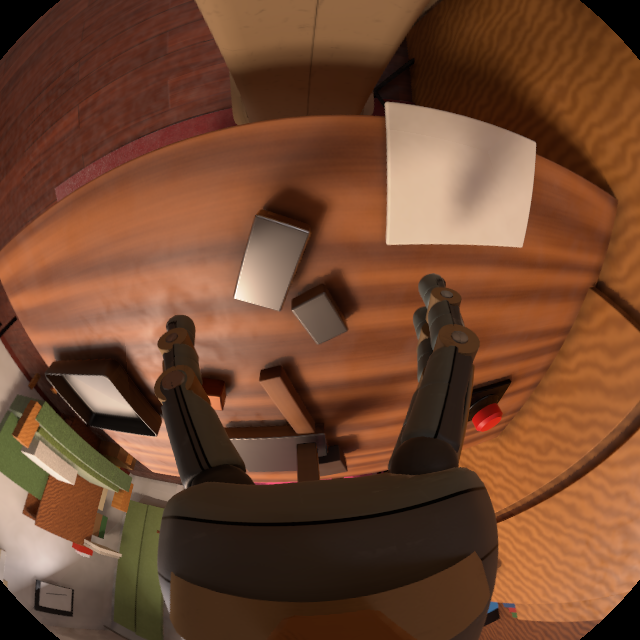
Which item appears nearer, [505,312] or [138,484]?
[505,312]

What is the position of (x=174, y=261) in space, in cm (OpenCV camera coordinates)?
(-10.8, -4.3, 15.9)

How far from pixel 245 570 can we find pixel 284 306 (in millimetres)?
176

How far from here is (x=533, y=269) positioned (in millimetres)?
185

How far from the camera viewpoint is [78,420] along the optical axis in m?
1.602

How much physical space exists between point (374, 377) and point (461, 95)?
71.1 cm

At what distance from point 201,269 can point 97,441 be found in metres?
3.301

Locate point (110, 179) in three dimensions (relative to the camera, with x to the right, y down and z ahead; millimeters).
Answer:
(-152, -102, 113)

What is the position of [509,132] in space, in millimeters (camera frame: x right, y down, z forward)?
(143, -142, 109)

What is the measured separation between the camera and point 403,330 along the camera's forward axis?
21.4 centimetres

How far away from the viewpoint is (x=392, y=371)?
0.245 m

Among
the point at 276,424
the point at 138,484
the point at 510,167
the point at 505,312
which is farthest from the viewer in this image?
the point at 138,484

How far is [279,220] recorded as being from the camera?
13.5cm

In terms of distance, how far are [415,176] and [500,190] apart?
7.8cm

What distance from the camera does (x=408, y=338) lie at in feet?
0.722

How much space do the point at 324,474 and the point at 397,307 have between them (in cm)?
28.1

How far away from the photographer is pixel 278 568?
22mm

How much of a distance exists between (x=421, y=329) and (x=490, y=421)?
0.924ft

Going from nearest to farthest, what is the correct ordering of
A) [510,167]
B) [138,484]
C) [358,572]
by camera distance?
1. [358,572]
2. [510,167]
3. [138,484]

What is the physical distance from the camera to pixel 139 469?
231.9 cm

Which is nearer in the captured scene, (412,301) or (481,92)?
(412,301)

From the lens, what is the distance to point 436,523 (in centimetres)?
2.6
